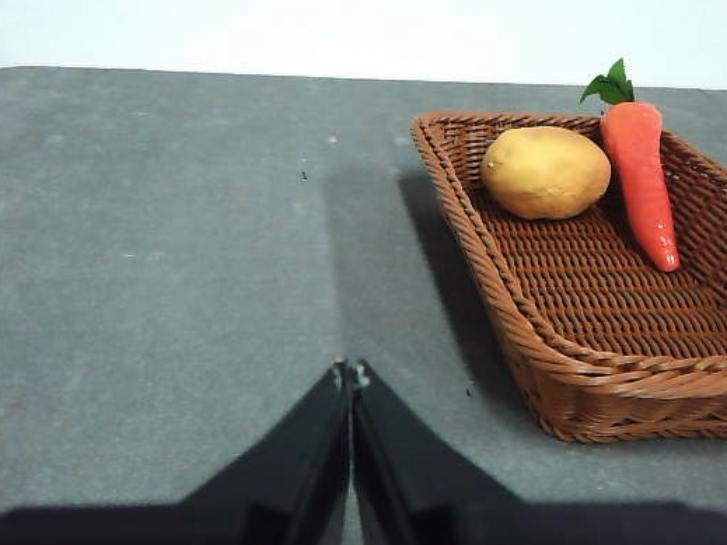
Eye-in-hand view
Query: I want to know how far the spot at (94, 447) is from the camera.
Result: 0.264 meters
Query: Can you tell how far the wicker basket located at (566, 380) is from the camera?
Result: 0.245 meters
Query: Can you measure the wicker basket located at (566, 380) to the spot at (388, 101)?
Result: 0.493 meters
